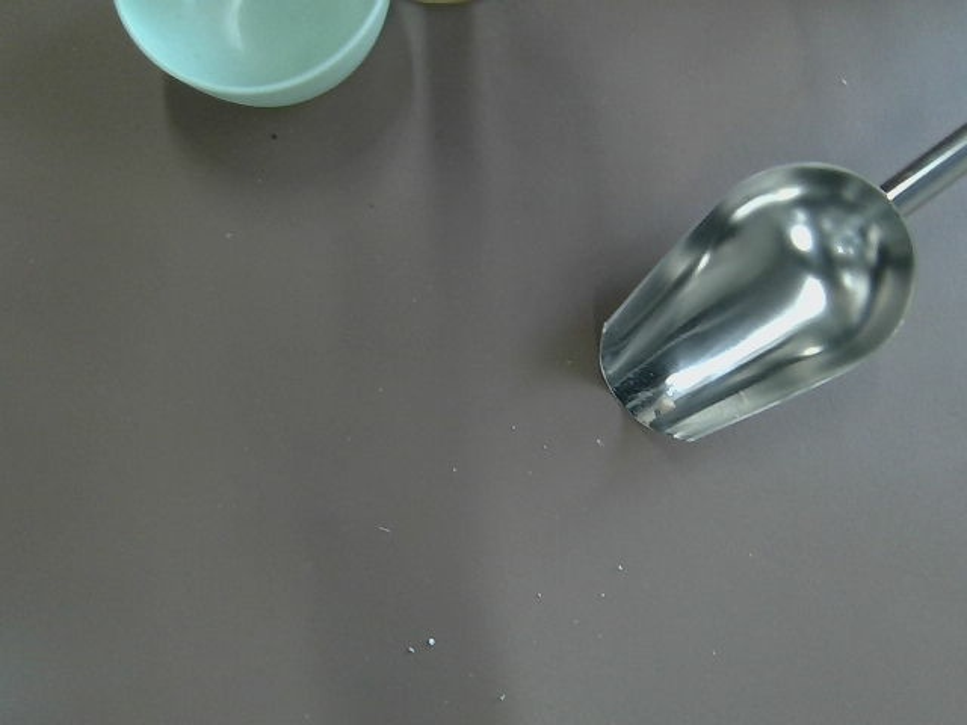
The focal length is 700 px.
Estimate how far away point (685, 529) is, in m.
0.350
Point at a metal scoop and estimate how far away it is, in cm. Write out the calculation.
Position in the image: (763, 302)
Edge pixels: (727, 195), (876, 350)
Span in pixels = sqrt((876 - 727)^2 + (350 - 195)^2) = 215 px
True span: about 9.7 cm
Distance from the camera = focal length * true span / span in pixels = 700 * 9.7 / 215 = 31.6 cm
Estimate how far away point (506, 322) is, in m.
0.361
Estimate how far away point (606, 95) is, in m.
0.366
